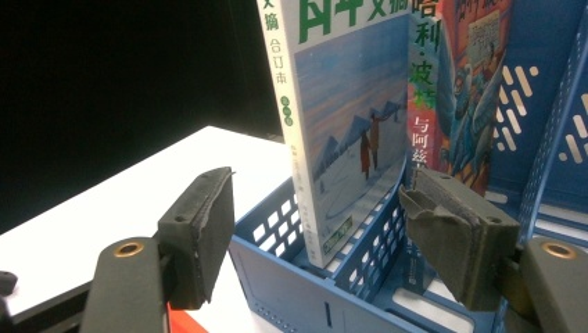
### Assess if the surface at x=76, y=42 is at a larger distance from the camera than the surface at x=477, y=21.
Yes

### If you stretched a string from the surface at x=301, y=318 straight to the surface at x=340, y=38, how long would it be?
Roughly 0.198 m

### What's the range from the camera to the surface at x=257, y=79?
Roughly 1.552 m

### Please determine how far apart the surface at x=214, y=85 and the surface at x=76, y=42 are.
Roughly 0.576 m

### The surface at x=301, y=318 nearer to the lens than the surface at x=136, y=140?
Yes

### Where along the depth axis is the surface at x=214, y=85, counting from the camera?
Roughly 1.474 m

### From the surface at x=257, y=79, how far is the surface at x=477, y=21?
Roughly 1.439 m

